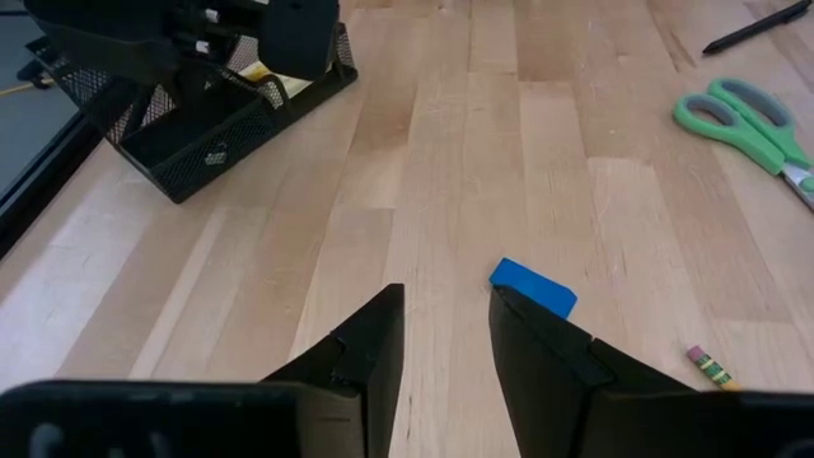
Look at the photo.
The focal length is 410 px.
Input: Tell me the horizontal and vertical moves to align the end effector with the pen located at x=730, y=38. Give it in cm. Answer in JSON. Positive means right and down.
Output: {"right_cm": 28.7, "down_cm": -9.6}
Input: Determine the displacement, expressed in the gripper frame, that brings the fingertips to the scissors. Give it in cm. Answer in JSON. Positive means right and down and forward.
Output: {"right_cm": 24.8, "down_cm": -2.5, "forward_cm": 21.9}
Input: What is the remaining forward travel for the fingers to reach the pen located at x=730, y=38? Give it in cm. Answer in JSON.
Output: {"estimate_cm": 32.3}
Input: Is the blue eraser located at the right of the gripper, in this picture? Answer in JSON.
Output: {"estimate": true}
